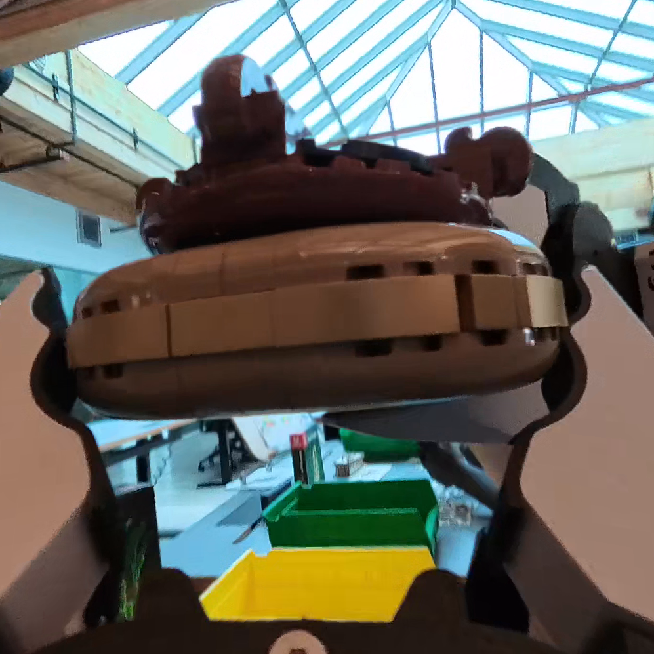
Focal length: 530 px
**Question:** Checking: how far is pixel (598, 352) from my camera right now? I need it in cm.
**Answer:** Roughly 9.6 centimeters

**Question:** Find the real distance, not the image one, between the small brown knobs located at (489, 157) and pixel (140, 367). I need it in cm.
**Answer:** Roughly 8.0 centimeters

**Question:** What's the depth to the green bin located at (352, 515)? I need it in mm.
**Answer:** Roughly 923 millimeters

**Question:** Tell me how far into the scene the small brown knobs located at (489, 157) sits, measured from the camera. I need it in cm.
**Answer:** Roughly 10.9 centimeters

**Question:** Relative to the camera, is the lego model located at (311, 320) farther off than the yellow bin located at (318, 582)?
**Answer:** Nope

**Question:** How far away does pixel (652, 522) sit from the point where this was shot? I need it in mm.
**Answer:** Roughly 69 millimeters

